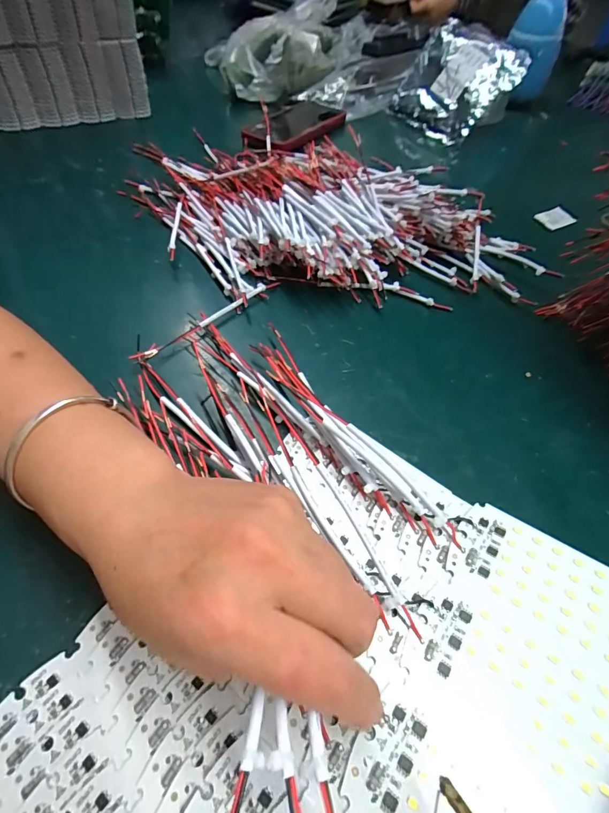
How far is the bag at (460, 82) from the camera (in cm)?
59.3
